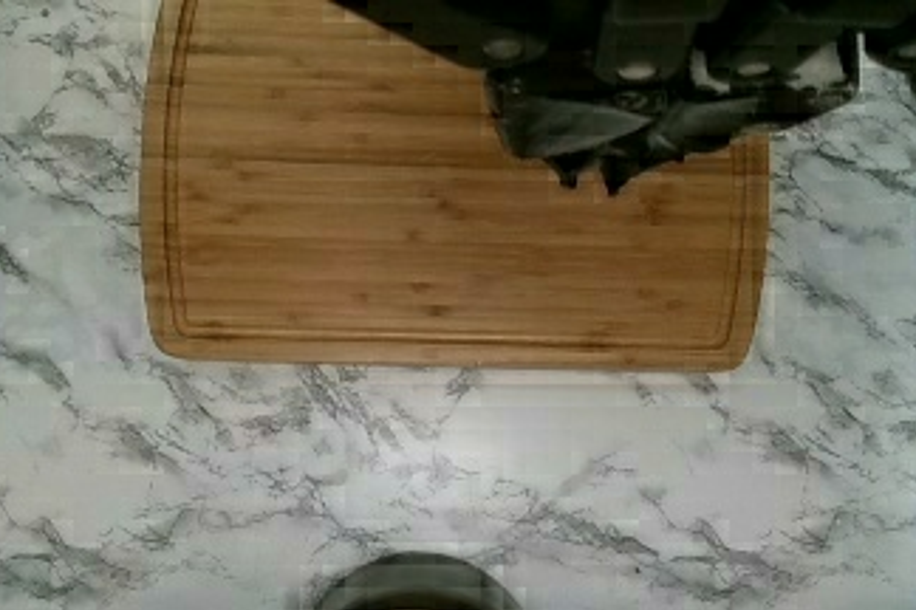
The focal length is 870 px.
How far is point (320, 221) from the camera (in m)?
0.58
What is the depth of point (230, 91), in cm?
59.4
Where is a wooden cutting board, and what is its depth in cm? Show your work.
Position in the image: (391, 213)
Endpoints: (143, 178), (767, 192)
Size in the image = √((767 − 143)² + (192 − 178)²) = 624 px
Physical size ≈ 42.1 cm
Depth = focal length × physical size ÷ size in the image = 870 × 42.1 ÷ 624 = 58.7 cm
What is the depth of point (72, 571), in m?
0.58
